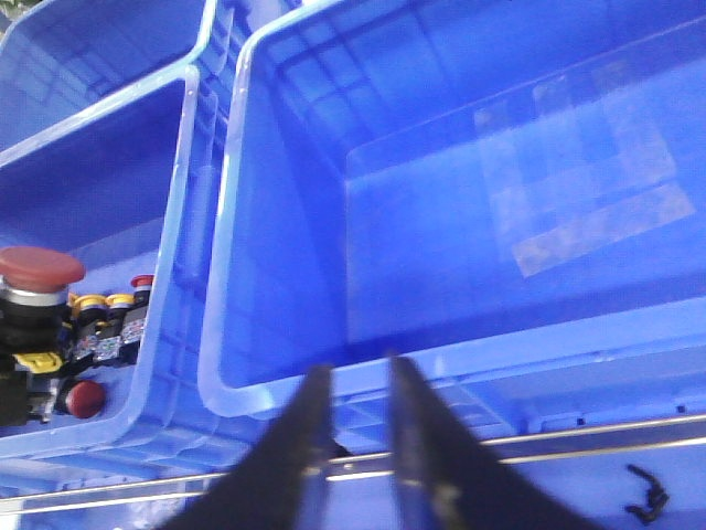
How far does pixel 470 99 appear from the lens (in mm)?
508

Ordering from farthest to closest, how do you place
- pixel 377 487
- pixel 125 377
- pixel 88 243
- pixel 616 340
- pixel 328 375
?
pixel 88 243
pixel 125 377
pixel 377 487
pixel 616 340
pixel 328 375

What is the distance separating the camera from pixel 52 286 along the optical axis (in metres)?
0.251

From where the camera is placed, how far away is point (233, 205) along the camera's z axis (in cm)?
37.2

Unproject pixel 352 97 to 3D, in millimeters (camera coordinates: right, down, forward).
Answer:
(-4, -145, 503)

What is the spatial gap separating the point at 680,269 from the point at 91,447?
405 millimetres

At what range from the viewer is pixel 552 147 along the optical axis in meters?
0.456

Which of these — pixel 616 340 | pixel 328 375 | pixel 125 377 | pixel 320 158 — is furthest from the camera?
pixel 125 377

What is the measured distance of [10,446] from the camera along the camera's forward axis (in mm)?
370

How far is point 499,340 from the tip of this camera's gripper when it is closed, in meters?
0.135

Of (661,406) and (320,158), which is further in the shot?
(320,158)

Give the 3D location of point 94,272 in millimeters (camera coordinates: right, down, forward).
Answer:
(-323, 23, 668)

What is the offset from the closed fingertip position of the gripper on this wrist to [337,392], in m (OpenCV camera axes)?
(-0.011, 0.036, 0.148)

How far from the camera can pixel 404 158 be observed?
0.525 metres

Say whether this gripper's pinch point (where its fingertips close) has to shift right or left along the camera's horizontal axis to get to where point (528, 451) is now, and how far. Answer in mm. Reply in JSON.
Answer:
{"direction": "right", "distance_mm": 24}

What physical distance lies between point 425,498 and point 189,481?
0.113ft

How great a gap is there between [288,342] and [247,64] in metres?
0.229

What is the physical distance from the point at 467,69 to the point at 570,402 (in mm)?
296

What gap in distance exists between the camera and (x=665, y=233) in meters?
0.387

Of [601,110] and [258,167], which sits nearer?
[258,167]

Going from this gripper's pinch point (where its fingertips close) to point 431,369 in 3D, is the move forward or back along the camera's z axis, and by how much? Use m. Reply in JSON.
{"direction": "forward", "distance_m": 0.128}

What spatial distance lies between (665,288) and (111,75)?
84.7 centimetres

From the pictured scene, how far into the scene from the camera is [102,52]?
2.759 feet

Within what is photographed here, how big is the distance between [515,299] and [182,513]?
37.9 cm

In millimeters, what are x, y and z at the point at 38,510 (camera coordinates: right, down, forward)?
(-306, 246, 521)

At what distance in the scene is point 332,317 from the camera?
44.6 centimetres

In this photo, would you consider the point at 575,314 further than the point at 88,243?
No
